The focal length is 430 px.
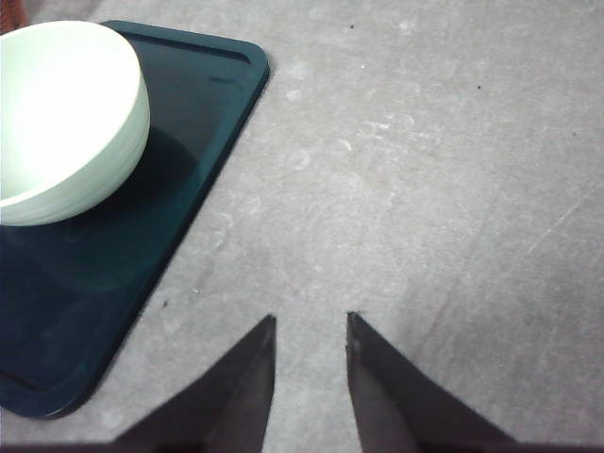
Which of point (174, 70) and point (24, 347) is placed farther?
point (174, 70)

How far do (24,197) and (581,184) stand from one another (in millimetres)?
285

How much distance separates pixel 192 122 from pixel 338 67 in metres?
0.109

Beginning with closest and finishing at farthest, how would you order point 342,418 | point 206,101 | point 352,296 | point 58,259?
1. point 342,418
2. point 352,296
3. point 58,259
4. point 206,101

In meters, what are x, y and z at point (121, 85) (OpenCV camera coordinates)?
(-0.113, -0.084, 0.256)

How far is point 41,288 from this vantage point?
24.1 cm

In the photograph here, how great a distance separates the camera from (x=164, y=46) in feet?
1.074

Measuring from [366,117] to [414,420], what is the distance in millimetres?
232

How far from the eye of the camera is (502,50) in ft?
0.966

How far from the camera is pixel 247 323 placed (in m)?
0.224

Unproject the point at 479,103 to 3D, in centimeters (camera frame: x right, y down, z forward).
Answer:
(10.9, -7.8, 27.5)

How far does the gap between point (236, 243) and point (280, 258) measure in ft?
0.092

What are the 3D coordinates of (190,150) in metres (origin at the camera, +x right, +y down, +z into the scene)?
(-0.078, -0.049, 0.276)

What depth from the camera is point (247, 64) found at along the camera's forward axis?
30.7cm

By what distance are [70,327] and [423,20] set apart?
1.010 feet

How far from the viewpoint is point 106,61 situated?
0.256 m

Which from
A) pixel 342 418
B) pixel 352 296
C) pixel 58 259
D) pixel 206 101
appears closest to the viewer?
pixel 342 418

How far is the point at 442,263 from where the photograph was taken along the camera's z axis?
227mm

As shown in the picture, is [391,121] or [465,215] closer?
[465,215]

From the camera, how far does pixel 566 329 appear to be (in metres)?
0.205

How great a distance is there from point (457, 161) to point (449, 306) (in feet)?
0.296

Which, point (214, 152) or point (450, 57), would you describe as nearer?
point (214, 152)

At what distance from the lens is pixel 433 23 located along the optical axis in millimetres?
314
